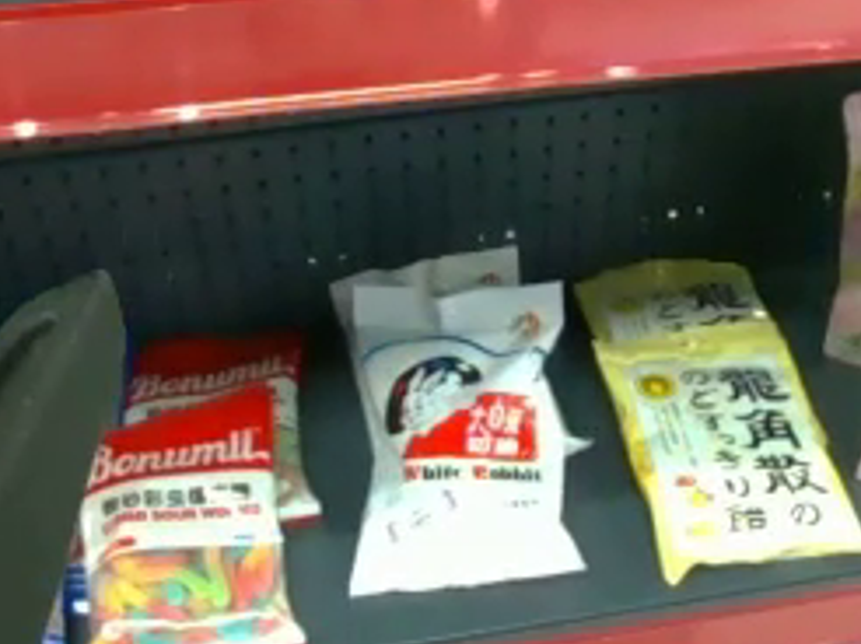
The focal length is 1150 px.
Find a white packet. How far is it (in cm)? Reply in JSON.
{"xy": [449, 351], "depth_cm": 76.2}
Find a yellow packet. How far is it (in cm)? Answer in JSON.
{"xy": [736, 474], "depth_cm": 75.9}
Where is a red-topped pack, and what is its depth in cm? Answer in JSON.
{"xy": [194, 369], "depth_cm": 82.2}
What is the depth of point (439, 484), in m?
0.72
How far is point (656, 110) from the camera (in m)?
0.83
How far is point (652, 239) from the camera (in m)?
0.91
